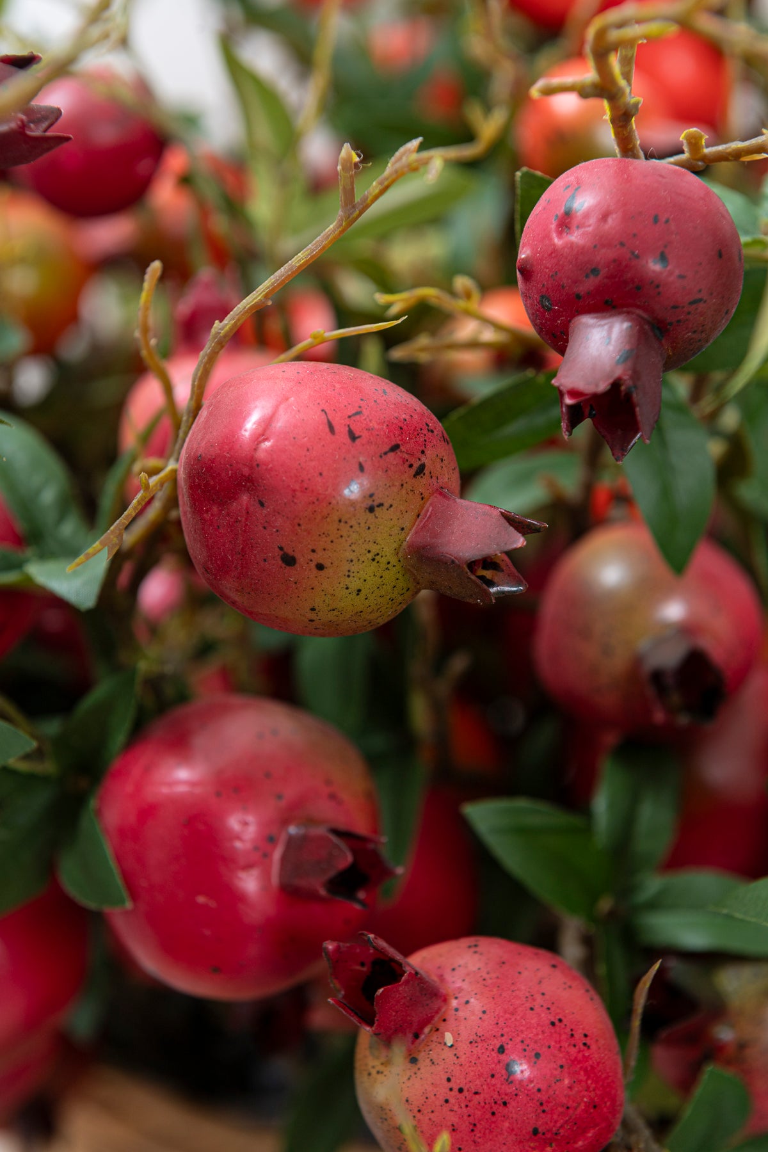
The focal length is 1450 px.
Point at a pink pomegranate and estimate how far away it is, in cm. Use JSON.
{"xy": [334, 501], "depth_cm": 22.9}
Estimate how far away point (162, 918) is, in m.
0.282
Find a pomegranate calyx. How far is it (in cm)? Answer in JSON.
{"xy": [612, 377], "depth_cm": 21.4}
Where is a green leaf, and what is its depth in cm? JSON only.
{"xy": [675, 480], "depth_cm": 29.4}
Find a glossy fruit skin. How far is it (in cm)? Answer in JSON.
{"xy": [228, 841], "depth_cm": 27.7}
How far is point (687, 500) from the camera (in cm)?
29.4
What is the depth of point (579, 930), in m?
0.324
